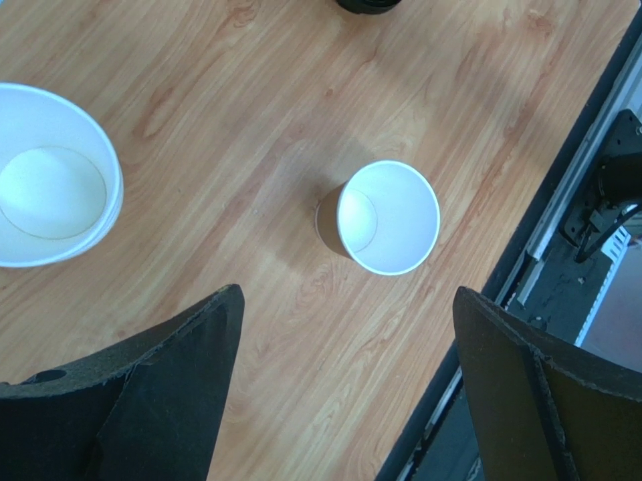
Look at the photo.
Is the cup at [378, 212] less than 500 mm from the gripper's fingertips? Yes
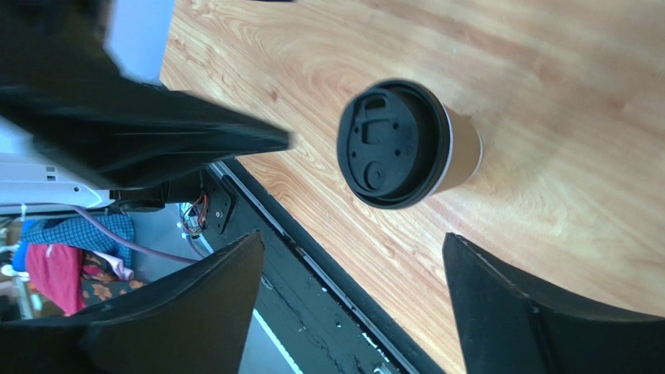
Is the round black lid at [393, 135] less than 200 mm from the gripper's fingertips? Yes
